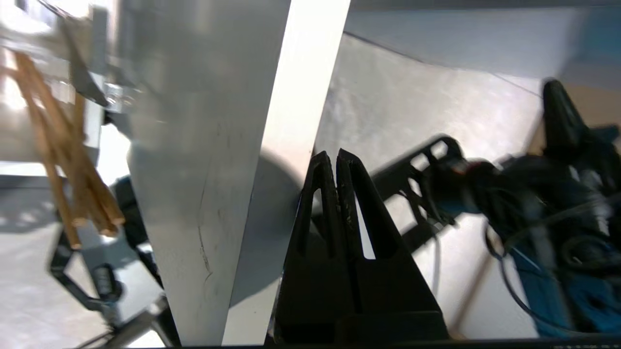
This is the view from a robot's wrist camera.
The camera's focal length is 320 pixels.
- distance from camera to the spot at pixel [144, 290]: 639 mm
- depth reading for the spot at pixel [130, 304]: 639 mm
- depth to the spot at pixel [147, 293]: 646 mm
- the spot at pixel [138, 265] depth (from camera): 615 mm
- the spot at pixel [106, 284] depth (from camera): 438 mm
